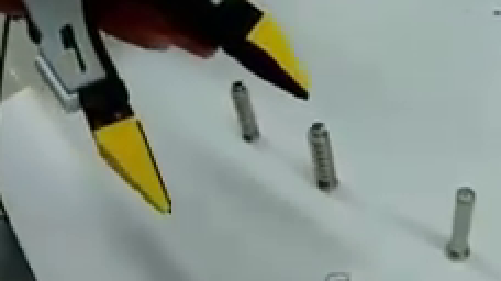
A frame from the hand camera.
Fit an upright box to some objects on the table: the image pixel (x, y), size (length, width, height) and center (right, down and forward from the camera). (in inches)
metal spring: [321, 150]; [0.5, 0.4, 2.1]; [2.1, 0.7, 13.4] in

